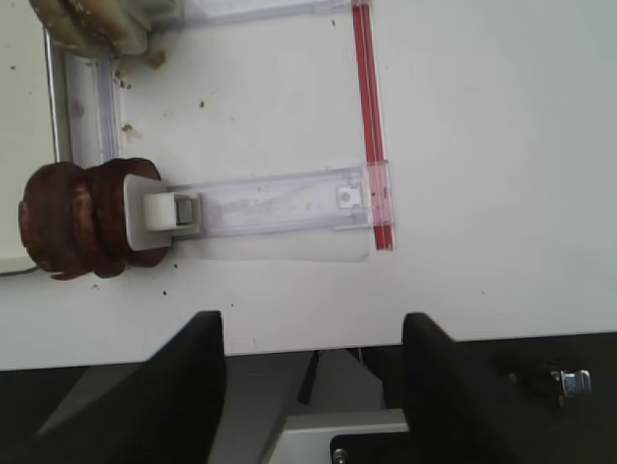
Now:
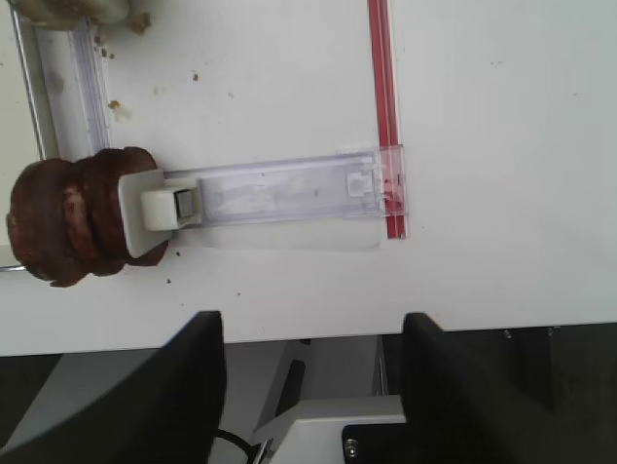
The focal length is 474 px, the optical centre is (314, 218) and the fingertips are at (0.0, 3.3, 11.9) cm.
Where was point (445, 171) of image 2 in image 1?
[428, 184]
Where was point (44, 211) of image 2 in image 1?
[53, 203]
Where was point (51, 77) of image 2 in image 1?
[73, 105]
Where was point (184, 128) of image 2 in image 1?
[188, 147]
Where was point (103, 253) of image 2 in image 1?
[105, 254]
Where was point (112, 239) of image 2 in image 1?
[114, 233]
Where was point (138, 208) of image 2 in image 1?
[140, 208]
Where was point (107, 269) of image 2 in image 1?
[108, 270]
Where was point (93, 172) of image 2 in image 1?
[102, 176]
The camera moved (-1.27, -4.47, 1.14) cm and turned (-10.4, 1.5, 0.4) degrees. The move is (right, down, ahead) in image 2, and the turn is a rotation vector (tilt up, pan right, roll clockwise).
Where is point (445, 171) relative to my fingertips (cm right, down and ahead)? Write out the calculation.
Same point in image 1: (428, 184)
Lens distortion: small
Corrected for the turn = (428, 184) rotated by (10.4, -1.5, -0.4) degrees = (418, 95)
Parallax in y = 95 - 171 = -76 px
Pixels from centre = 95 - 218 = -123 px
Depth = (focal length · move down - pixels from centre · move ahead) / parallax = (474 · (-4.47) - (-123) · 1.14) / (-76) = (-2118.78 - (-140.22)) / (-76) = -1978.56 / (-76) = 26.0 cm
Right of the camera = (x - centre x) · depth / focal length = (445 - 314) · 26.0 / 474 = 7.2 cm
Down from the camera = (y - centre y) · depth / focal length = (171 - 218) · 26.0 / 474 = -2.6 cm
From the fingertips = (right, down, depth) - fingertips = (7.2, -2.6, 26.0) - (0.0, 3.3, 11.9) = (7.2, -5.9, 14.1) cm
Between the fingers? no
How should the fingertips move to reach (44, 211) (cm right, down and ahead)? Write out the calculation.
Same point in image 1: (53, 203)
Lens distortion: small
Corrected for the turn = (53, 203) rotated by (10.4, -1.5, -0.4) degrees = (30, 116)
Parallax in y = 116 - 211 = -95 px
Pixels from centre = 116 - 218 = -102 px
Depth = (focal length · move down - pixels from centre · move ahead) / parallax = (474 · (-4.47) - (-102) · 1.14) / (-95) = (-2118.78 - (-116.28)) / (-95) = -2002.5 / (-95) = 21.1 cm
Right of the camera = (x - centre x) · depth / focal length = (44 - 314) · 21.1 / 474 = -12.0 cm
Down from the camera = (y - centre y) · depth / focal length = (211 - 218) · 21.1 / 474 = -0.3 cm
From the fingertips = (right, down, depth) - fingertips = (-12.0, -0.3, 21.1) - (0.0, 3.3, 11.9) = (-12.0, -3.6, 9.2) cm
Between the fingers? no
